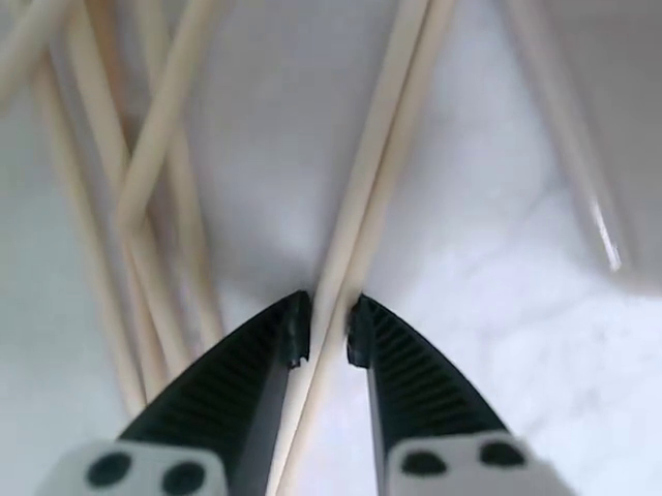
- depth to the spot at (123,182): 0.124 metres.
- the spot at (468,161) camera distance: 0.120 metres.
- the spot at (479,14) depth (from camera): 0.106 metres.
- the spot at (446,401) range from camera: 0.092 metres.
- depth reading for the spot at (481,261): 0.131 metres.
